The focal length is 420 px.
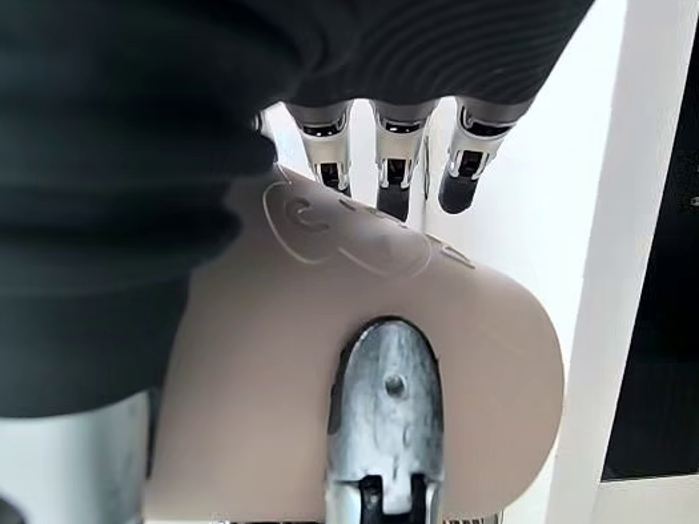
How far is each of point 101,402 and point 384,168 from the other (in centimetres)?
11.7

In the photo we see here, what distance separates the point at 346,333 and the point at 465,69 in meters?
0.058

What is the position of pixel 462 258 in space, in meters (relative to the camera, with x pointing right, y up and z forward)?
(0.033, 0.001, 0.121)

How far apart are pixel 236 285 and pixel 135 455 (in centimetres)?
3.5

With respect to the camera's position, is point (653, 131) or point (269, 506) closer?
point (269, 506)

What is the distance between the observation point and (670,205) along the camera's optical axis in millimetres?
282

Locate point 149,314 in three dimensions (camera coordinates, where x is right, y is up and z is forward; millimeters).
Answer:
(-29, -8, 60)

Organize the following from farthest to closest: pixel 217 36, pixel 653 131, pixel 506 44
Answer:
pixel 653 131
pixel 506 44
pixel 217 36

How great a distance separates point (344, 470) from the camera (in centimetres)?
9.1

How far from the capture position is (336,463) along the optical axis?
92 mm

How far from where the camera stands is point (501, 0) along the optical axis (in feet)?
0.203

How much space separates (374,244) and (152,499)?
0.072m

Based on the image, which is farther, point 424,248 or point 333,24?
point 424,248

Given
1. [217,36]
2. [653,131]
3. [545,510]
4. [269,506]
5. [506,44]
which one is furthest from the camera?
[545,510]

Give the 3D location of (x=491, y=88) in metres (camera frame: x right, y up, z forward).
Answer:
(0.028, 0.034, 0.083)

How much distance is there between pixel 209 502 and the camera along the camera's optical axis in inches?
3.48

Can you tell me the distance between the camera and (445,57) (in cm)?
7.3

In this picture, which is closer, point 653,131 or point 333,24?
point 333,24

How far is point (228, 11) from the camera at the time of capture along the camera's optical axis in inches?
1.81

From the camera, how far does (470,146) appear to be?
0.128 metres

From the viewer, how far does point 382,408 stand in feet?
0.298

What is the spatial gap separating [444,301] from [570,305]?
0.208 metres
